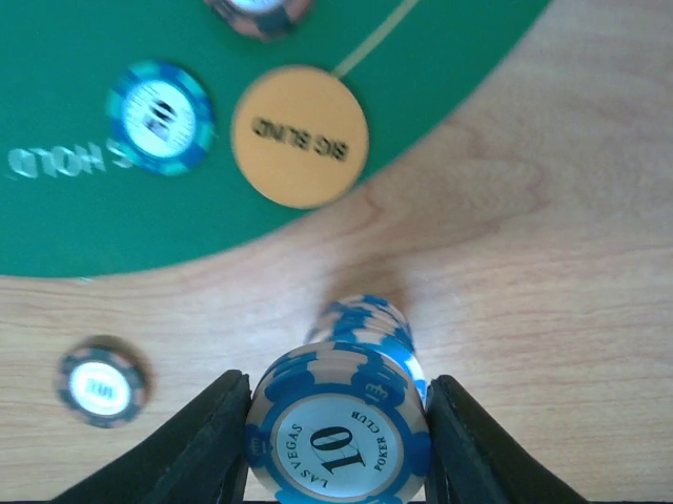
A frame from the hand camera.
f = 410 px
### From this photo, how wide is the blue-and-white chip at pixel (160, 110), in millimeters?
approximately 42 mm

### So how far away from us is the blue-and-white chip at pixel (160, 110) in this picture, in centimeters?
approximately 15.1 cm

